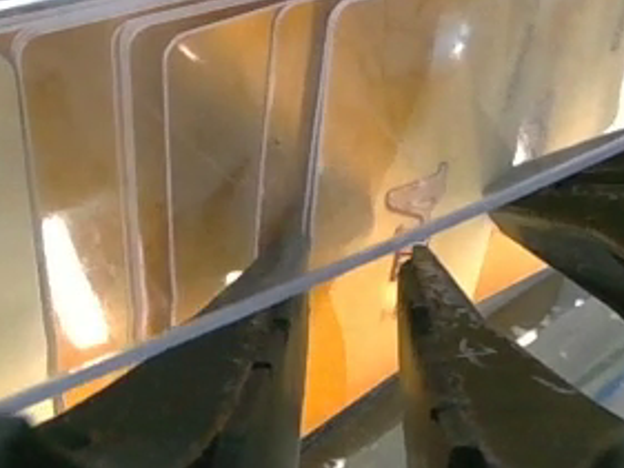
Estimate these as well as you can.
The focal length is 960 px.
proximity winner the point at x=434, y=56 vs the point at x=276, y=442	point at x=276, y=442
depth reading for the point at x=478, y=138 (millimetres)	158
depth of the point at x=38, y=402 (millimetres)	139
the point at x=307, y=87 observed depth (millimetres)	146
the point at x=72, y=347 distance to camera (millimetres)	146
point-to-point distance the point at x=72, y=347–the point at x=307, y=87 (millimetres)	52
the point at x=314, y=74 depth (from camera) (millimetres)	146
